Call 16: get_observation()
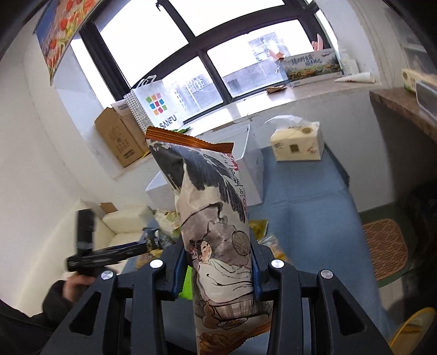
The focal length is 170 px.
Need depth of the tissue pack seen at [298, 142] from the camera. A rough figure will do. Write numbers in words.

fifteen inches

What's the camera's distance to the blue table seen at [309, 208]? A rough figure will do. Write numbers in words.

eleven inches

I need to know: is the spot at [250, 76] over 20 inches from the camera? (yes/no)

yes

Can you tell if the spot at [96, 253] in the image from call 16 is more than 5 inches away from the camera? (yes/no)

yes

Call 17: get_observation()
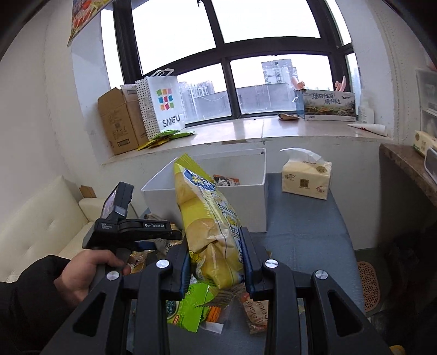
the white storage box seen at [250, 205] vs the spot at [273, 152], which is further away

the spot at [273, 152]

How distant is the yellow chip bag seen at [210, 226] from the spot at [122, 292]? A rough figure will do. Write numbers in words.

two inches

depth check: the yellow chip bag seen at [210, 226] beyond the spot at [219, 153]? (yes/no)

no

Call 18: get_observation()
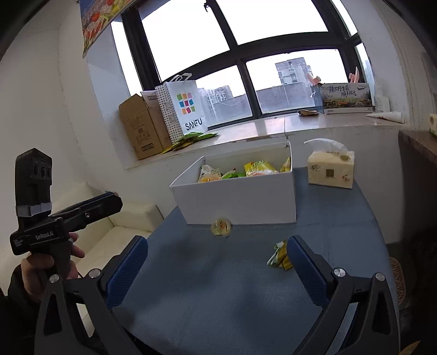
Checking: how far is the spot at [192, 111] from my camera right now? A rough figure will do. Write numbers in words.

forty inches

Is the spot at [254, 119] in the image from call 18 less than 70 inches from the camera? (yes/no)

yes

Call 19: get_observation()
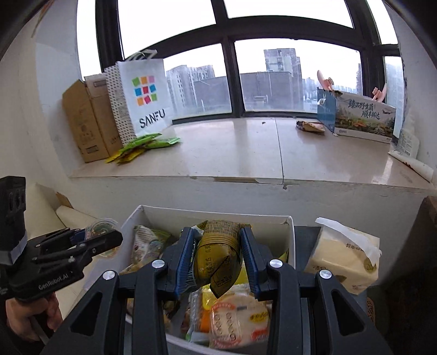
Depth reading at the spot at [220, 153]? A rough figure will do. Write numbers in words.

seventeen inches

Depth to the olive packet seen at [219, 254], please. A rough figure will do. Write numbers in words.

four inches

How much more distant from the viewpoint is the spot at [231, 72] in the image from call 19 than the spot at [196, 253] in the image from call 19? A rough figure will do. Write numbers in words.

twenty-two inches

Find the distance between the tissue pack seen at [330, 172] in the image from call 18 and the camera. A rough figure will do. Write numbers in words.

fourteen inches

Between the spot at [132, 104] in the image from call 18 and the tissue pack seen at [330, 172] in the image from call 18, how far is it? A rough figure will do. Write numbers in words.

forty inches

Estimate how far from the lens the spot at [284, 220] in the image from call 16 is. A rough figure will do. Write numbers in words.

twelve inches

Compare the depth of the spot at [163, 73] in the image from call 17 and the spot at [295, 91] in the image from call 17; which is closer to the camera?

the spot at [295, 91] in the image from call 17

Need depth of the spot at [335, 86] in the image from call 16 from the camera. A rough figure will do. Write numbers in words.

sixteen inches

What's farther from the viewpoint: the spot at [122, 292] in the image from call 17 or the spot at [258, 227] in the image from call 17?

the spot at [258, 227] in the image from call 17

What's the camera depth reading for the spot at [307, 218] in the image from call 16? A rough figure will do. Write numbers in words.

eleven inches

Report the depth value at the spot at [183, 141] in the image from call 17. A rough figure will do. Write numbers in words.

twenty-eight inches

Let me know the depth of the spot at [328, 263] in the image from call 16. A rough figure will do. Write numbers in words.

seven inches

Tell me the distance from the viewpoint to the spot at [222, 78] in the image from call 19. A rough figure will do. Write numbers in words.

twenty-eight inches

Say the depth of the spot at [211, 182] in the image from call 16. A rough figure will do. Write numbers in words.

four inches

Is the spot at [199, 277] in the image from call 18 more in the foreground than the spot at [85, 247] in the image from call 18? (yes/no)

yes

